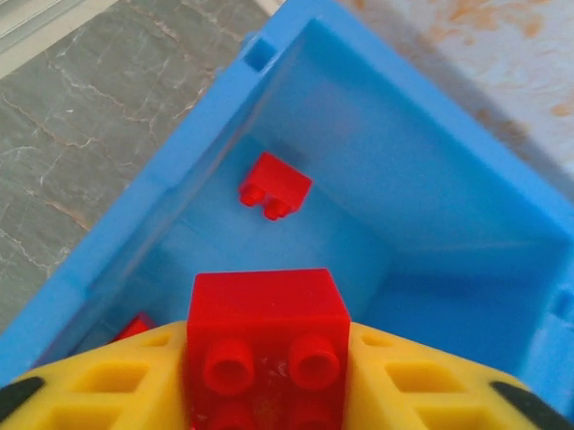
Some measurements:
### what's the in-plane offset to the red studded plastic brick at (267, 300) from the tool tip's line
Right 0.000m and up 0.019m.

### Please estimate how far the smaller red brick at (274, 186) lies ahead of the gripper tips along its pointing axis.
0.114m.

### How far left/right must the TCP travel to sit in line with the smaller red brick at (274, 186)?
Right 0.005m.

